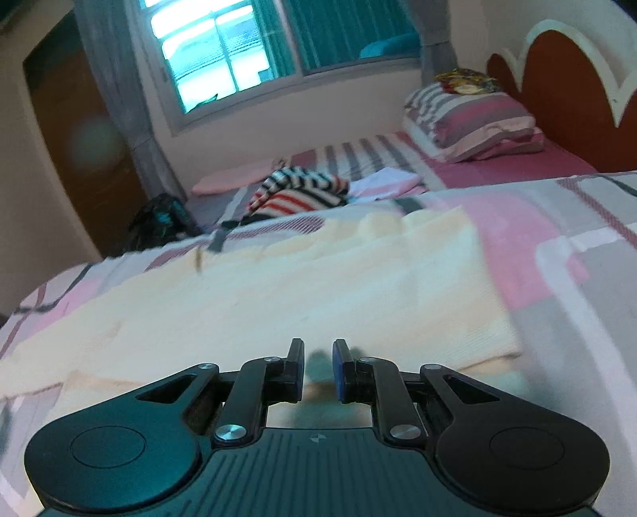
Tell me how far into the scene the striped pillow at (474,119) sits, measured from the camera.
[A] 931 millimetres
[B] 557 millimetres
[A]
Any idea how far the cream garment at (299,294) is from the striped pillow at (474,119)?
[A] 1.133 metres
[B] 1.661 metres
[A]
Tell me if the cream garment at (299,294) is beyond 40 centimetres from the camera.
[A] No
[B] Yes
[A]
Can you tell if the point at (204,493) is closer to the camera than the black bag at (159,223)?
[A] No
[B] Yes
[B]
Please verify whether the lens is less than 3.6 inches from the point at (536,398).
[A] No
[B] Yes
[A]
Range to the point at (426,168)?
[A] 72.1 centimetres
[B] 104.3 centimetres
[B]
